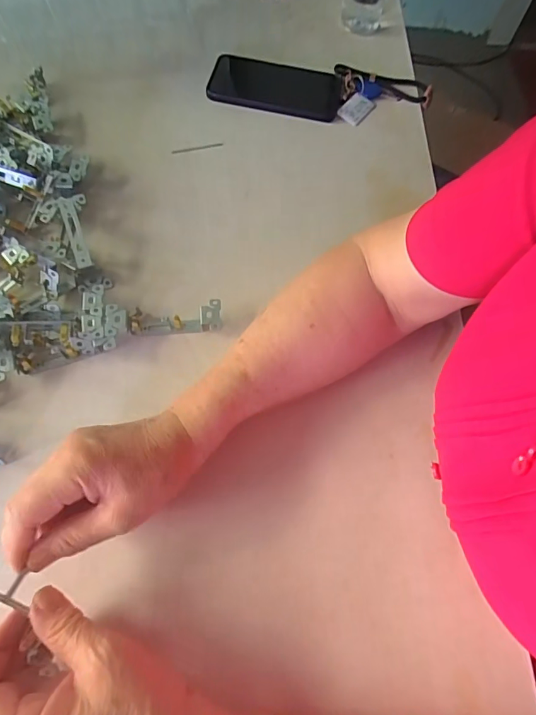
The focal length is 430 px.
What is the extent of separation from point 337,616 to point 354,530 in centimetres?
6.5

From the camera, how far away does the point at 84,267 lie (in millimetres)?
414

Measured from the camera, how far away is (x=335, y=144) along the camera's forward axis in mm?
530

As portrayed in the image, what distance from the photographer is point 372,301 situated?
368 mm

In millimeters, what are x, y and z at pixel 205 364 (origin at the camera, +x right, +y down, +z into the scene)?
(-60, 6, 409)

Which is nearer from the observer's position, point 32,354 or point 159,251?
point 32,354

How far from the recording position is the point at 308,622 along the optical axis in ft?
1.09

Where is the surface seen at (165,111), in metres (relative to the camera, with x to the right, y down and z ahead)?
(-0.128, -0.308, 0.537)

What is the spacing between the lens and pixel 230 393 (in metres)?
0.33

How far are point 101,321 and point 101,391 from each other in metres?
0.07

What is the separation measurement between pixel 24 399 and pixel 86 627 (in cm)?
20.7

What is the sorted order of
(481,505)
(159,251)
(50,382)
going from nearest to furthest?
(481,505) < (50,382) < (159,251)

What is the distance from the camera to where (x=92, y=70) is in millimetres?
520

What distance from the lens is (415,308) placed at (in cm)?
36.3

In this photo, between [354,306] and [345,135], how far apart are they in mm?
295

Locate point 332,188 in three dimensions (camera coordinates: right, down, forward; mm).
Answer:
(75, -197, 501)

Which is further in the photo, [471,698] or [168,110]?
[168,110]

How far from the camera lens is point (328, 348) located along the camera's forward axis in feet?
1.17

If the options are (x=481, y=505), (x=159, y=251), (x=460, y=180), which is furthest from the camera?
(x=159, y=251)

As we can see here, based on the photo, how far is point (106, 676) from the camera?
0.25 m

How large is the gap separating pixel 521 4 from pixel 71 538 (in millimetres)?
2402

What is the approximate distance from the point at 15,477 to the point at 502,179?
424mm
